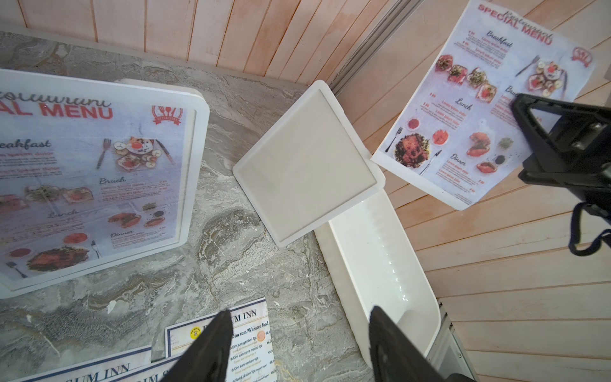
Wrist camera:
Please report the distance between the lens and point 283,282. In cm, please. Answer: Close to 37.6 cm.
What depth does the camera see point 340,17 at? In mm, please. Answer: That's 528 mm.
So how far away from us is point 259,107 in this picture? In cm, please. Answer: I'd say 50.0 cm.
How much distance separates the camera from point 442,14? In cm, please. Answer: The camera is 51.9 cm from point 442,14.
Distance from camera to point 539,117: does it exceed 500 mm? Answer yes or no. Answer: no
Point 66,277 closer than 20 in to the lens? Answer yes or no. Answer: yes
